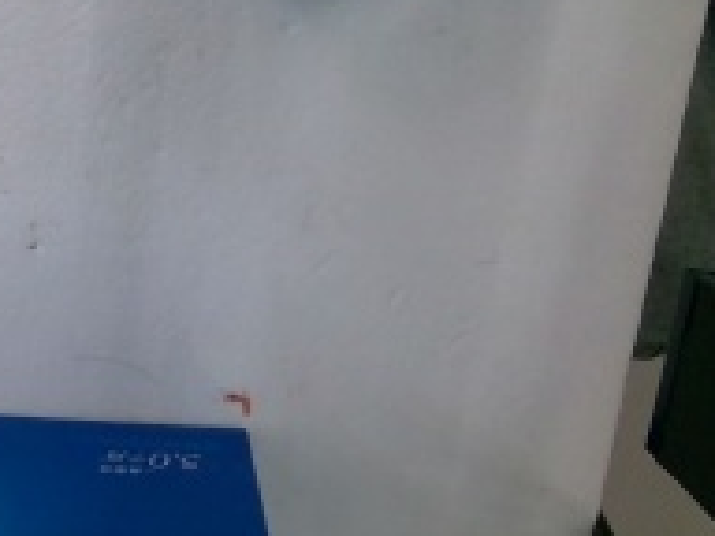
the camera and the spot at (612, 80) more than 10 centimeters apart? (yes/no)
Yes.
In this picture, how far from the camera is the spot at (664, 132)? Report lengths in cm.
30.4
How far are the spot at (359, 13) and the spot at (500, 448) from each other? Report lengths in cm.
16.9
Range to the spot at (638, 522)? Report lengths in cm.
112.5
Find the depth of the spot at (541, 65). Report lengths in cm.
28.8
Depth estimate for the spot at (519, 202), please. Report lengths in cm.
29.8
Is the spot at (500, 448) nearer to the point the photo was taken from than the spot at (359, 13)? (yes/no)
No.
